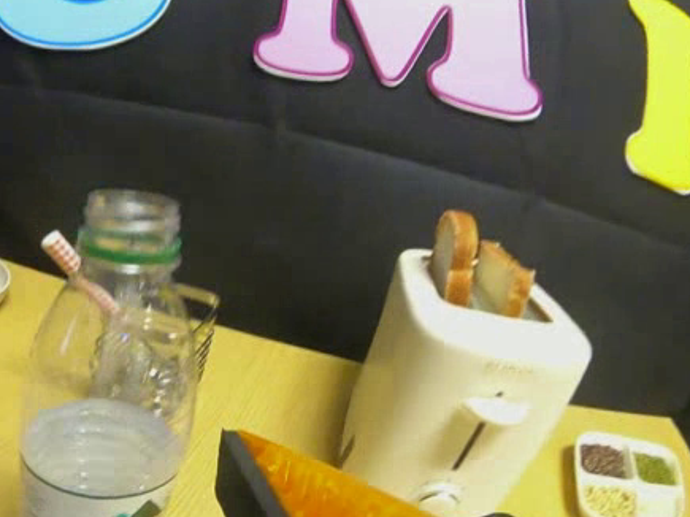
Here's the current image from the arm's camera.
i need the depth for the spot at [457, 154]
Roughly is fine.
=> Approximately 57 centimeters
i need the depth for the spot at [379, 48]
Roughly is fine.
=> Approximately 54 centimeters
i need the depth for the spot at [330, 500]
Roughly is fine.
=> Approximately 11 centimeters
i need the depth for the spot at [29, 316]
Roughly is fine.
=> Approximately 48 centimeters
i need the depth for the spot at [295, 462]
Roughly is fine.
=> Approximately 13 centimeters
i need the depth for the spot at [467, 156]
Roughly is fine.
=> Approximately 57 centimeters
